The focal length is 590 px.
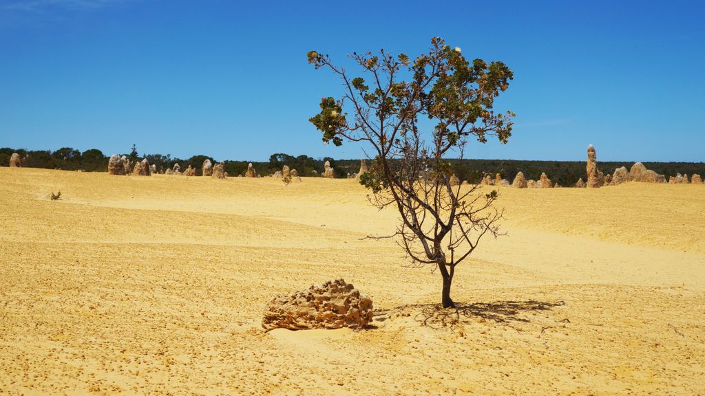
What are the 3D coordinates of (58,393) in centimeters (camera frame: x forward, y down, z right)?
(512, 171, -257)

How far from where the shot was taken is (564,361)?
632cm

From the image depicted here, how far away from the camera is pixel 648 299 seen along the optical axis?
9.81m

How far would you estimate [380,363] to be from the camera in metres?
6.20

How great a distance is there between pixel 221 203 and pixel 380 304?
23.8m

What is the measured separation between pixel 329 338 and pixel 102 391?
2.64 meters

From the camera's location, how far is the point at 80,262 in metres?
11.6

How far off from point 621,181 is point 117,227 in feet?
106

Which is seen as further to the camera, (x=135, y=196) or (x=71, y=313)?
(x=135, y=196)

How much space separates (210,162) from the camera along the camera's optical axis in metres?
49.2

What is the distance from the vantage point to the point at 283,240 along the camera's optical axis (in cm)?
1781

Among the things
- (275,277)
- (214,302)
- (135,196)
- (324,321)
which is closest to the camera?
(324,321)

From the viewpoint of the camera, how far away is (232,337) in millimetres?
7137

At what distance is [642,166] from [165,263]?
3483 cm

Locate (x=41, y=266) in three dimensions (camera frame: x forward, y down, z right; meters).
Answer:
(10.91, 1.28, -5.79)

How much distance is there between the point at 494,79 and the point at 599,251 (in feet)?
40.3

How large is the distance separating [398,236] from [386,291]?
9041 millimetres

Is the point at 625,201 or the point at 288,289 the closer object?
the point at 288,289

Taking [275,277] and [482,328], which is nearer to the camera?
[482,328]

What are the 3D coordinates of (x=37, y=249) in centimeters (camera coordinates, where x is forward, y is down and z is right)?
(1301, 114, -699)

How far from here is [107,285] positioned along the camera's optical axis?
382 inches

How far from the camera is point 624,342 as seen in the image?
7.02 metres

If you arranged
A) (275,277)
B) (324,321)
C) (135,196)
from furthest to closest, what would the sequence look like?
(135,196), (275,277), (324,321)
